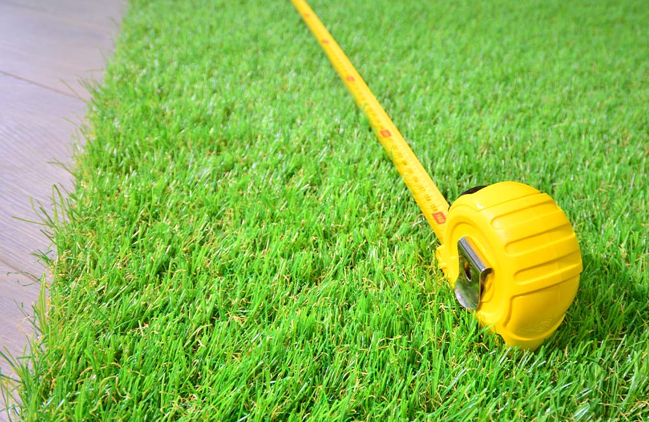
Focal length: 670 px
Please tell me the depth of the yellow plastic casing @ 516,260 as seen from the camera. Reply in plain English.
0.269 meters or so.
